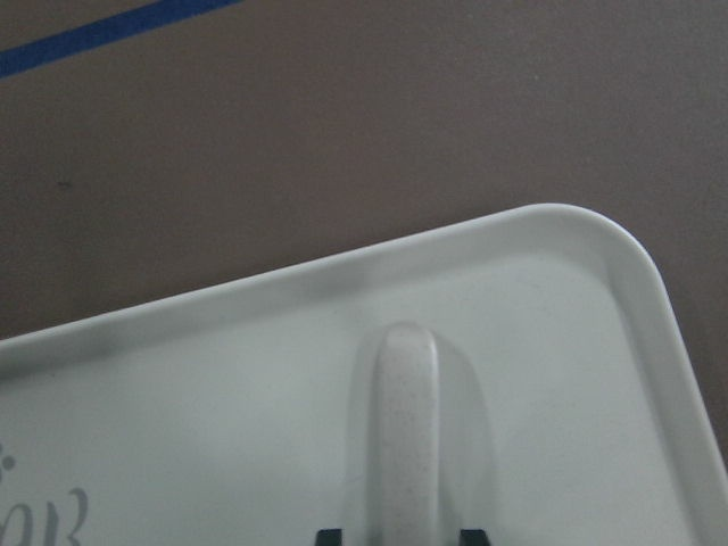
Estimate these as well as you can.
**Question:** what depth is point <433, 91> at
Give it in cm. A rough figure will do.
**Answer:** 18 cm

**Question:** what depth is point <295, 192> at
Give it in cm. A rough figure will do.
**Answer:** 18 cm

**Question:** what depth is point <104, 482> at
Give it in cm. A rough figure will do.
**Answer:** 16 cm

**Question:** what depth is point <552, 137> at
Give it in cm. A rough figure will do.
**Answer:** 18 cm

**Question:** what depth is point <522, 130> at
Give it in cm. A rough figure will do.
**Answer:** 18 cm

